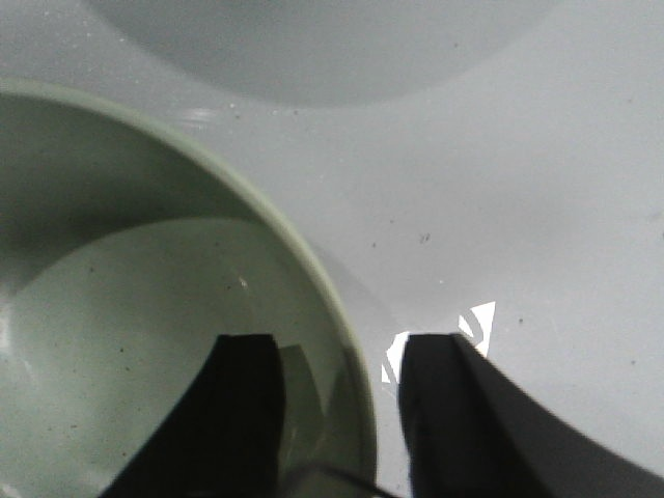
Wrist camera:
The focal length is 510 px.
Question: Camera distance of point <508, 130> (m)? A rough figure will do.
Answer: 0.14 m.

Question: What's the z-distance of point <270, 159> from the camera (m)? A rough figure will do.
Answer: 0.15 m.

Question: the camera and point <550, 76> more than 0.1 m apart? Answer yes or no.
Answer: Yes.

Question: How far is point <165, 462> from where the picture was taken (m)? A rough figure will do.
Answer: 0.08 m.

